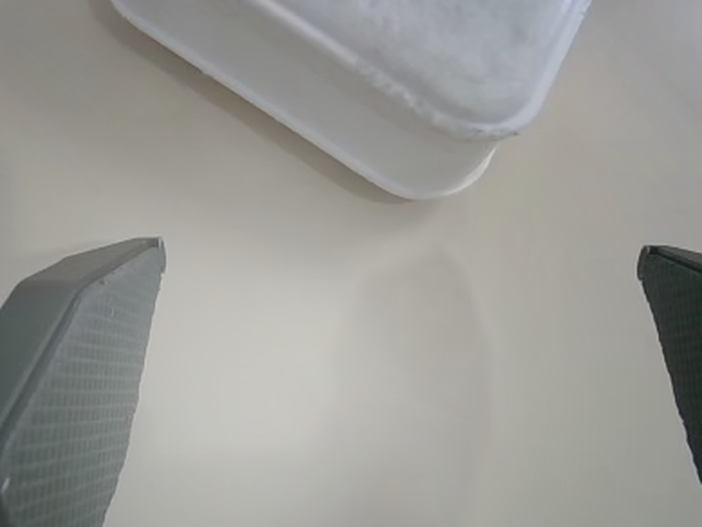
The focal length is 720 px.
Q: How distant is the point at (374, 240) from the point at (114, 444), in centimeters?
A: 6.3 cm
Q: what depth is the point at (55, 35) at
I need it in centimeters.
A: 12.5 cm
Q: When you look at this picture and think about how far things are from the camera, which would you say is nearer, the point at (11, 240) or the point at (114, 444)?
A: The point at (114, 444)
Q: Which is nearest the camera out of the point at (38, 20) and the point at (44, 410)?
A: The point at (44, 410)
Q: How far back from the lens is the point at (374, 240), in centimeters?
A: 13.1 cm
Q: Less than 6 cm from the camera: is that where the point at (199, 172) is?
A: No
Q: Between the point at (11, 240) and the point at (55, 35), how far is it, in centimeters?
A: 4.1 cm
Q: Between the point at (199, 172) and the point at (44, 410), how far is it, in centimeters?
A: 6.5 cm
